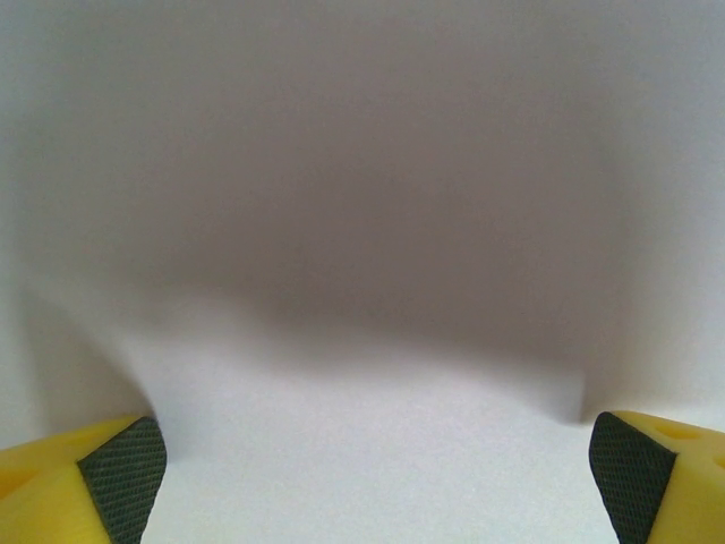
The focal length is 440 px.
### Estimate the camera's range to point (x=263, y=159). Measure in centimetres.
~8.1 cm

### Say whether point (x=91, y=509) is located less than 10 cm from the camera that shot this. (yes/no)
yes

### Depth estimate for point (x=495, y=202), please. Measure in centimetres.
~8.5 cm

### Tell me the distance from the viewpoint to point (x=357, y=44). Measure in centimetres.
~7.6 cm

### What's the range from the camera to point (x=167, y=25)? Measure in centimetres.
~7.4 cm

